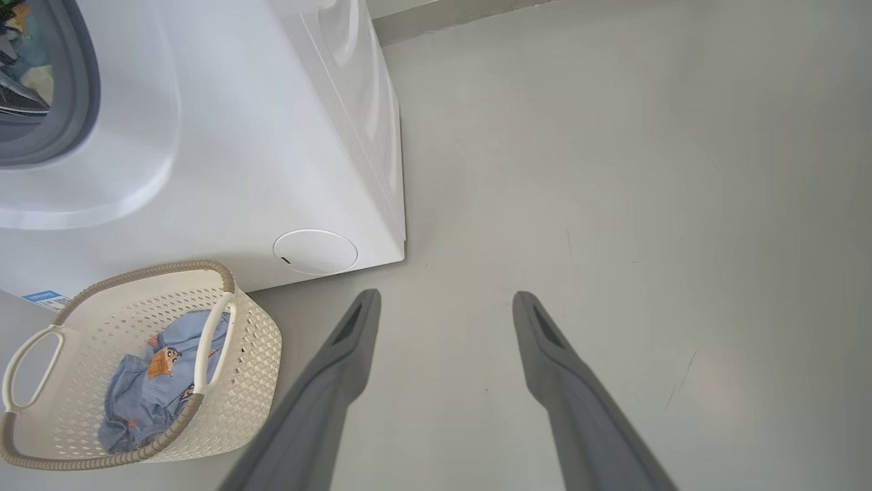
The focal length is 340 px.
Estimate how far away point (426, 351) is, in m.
0.395
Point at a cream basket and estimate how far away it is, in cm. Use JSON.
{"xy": [259, 335], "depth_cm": 39.0}
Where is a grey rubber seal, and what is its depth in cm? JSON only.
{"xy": [82, 88], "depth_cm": 24.3}
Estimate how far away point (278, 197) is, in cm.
33.5
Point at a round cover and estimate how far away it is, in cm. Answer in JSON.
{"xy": [314, 252], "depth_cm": 41.9}
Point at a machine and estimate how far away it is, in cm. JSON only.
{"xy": [238, 136], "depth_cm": 27.2}
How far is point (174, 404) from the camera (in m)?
0.399
